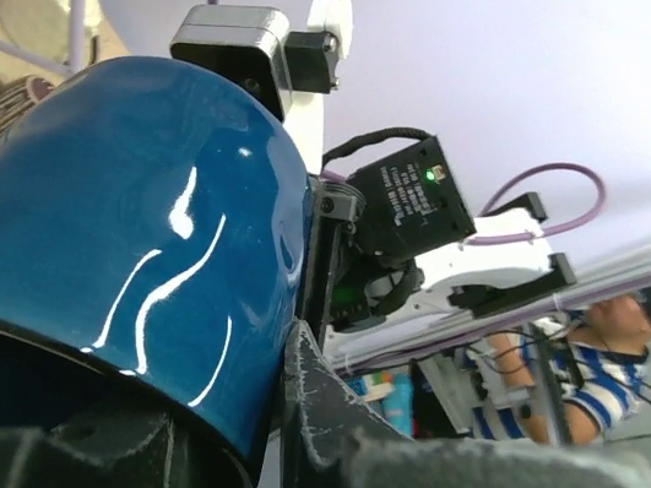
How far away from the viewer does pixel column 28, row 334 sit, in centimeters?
7.5 centimeters
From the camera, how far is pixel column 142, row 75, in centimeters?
12.1 centimeters
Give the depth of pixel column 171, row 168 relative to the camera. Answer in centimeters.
10.3 centimeters
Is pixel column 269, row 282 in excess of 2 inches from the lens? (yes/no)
Yes
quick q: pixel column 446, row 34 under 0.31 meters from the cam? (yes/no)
No
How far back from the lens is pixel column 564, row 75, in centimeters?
76.2 centimeters
